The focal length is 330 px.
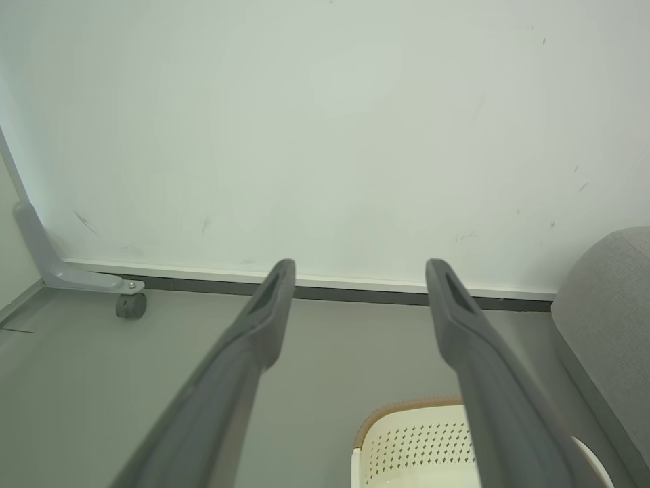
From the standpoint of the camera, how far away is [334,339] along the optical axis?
71.8 cm

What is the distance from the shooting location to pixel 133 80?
60.2 centimetres

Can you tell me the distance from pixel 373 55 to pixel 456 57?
0.142m

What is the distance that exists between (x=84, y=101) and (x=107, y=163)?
0.371 feet

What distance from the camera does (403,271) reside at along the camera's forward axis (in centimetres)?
75.9

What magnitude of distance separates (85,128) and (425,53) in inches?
25.00

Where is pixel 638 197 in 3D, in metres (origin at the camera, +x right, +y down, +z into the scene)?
(0.682, -0.104, 0.625)

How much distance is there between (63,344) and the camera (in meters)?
0.681

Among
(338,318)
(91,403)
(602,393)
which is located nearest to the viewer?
(602,393)

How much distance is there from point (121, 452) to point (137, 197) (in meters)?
0.471

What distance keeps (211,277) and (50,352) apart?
0.332 metres

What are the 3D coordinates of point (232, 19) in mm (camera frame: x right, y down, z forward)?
(-147, -362, 545)

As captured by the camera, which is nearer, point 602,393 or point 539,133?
point 602,393

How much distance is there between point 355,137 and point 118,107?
1.424 ft

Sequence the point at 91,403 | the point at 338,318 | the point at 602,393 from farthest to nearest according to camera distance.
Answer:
1. the point at 338,318
2. the point at 91,403
3. the point at 602,393

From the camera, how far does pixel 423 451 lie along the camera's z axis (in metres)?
0.481

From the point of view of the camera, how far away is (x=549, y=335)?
0.721 m

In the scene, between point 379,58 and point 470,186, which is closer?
point 379,58

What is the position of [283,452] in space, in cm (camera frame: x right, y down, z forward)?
(-6.7, 33.9, 51.9)

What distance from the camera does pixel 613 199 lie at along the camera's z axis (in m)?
0.633

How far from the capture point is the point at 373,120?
1.977 feet

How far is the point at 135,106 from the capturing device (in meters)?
0.622

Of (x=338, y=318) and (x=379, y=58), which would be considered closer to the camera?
(x=379, y=58)
